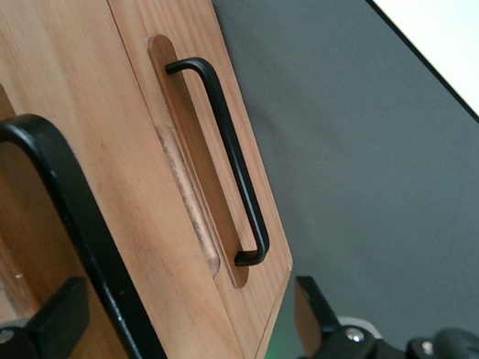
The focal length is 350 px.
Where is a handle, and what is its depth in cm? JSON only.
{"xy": [28, 131], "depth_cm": 11.6}
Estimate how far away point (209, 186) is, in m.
0.272
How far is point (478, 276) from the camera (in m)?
0.342
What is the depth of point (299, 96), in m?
0.349
